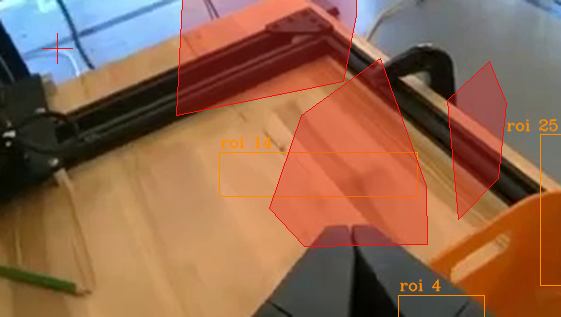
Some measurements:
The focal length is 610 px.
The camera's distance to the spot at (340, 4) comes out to 258.6cm.
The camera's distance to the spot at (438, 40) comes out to 223.6cm.
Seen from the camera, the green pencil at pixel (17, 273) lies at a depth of 51.0cm.
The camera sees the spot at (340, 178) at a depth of 51.8cm.
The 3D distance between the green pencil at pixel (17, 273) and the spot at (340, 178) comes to 28.1cm.
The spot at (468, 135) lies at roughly 50.7cm from the camera.
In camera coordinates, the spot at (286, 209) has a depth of 50.5cm.
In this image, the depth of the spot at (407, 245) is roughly 44.9cm.
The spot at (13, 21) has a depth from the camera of 310.0cm.
